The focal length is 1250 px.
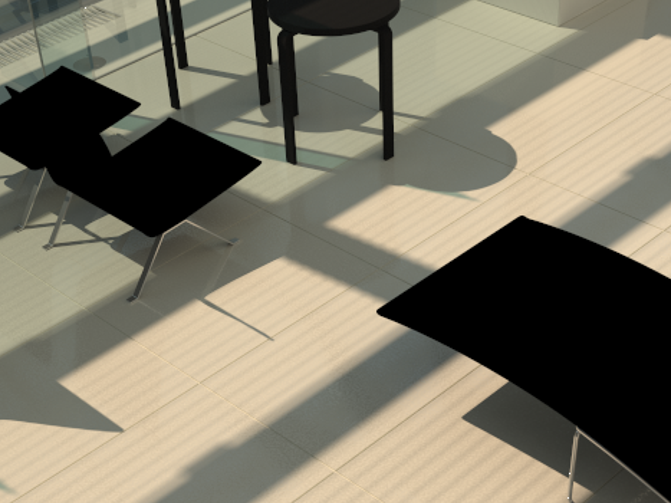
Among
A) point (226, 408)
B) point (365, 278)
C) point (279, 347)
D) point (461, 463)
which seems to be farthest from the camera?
point (365, 278)

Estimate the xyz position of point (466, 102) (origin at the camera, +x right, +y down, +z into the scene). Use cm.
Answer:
(74, -82, 736)

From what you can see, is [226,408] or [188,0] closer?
[226,408]

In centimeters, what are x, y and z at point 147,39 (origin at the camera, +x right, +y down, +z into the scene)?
(-117, -128, 801)

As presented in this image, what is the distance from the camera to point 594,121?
280 inches

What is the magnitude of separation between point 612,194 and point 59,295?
2.80 m

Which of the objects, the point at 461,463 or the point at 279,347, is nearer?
the point at 461,463

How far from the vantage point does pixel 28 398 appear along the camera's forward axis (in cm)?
533

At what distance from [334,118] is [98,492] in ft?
10.2

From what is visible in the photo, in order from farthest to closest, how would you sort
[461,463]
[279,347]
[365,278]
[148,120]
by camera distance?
[148,120]
[365,278]
[279,347]
[461,463]

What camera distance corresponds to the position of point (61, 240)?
6352mm

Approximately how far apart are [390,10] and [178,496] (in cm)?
289

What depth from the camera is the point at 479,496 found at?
473 centimetres

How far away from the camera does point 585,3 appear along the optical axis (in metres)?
8.24

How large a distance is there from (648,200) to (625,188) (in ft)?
0.49

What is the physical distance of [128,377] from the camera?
542 centimetres

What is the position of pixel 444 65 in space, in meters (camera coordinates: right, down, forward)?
(0.65, -1.09, 7.76)

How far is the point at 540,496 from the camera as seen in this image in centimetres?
471

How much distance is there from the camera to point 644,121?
7.08 meters

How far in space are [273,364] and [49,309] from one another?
1.17 metres

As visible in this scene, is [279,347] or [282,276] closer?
[279,347]

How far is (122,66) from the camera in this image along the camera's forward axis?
26.1ft

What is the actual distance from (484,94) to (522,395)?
2675mm
